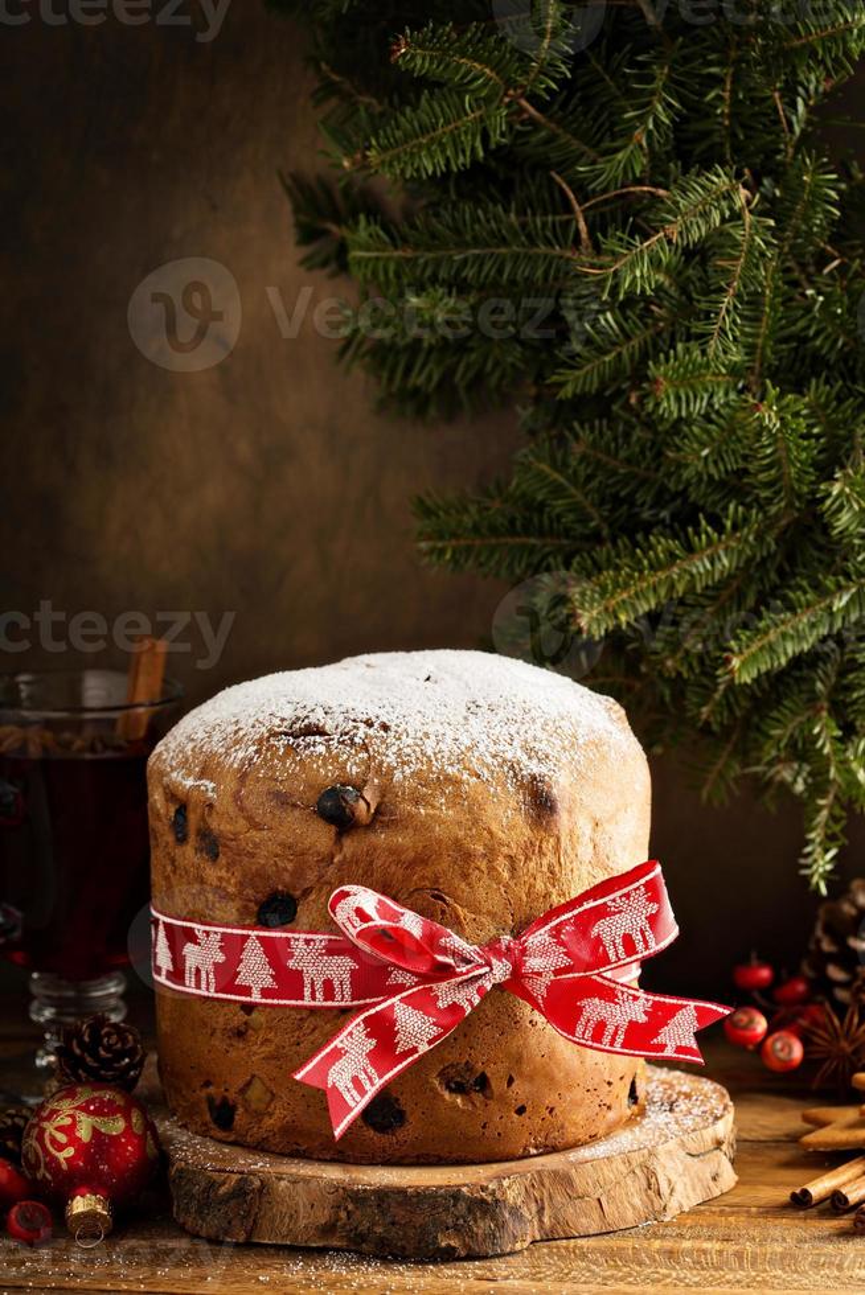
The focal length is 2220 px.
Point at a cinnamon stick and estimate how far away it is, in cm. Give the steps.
Location: (143, 686)
Edge pixels: (128, 740), (155, 638)
Size in pixels = √((155 − 128)² + (740 − 638)²) = 106 px
Real size ≈ 4.0 cm
Distance = focal length × real size ÷ size in pixels = 2220 × 4.0 ÷ 106 = 83.8 cm
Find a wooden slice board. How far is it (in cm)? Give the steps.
Location: (464, 1193)
Edge pixels: (175, 1213), (730, 1162)
Size in pixels = √((730 − 175)² + (1213 − 1162)²) = 557 px
Real size ≈ 16.9 cm
Distance = focal length × real size ÷ size in pixels = 2220 × 16.9 ÷ 557 = 67.4 cm
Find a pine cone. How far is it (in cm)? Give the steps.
Location: (101, 1053)
Edge pixels: (57, 1049), (143, 1057)
Size in pixels = √((143 − 57)² + (1057 − 1049)²) = 86 px
Real size ≈ 2.9 cm
Distance = focal length × real size ÷ size in pixels = 2220 × 2.9 ÷ 86 = 74.9 cm
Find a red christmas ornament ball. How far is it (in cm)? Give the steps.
Location: (90, 1154)
Edge pixels: (86, 1242), (93, 1084)
Size in pixels = √((93 − 86)² + (1242 − 1084)²) = 158 px
Real size ≈ 4.9 cm
Distance = focal length × real size ÷ size in pixels = 2220 × 4.9 ÷ 158 = 68.8 cm
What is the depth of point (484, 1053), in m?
0.687
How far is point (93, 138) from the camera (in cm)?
89.5
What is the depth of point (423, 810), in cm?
68.2
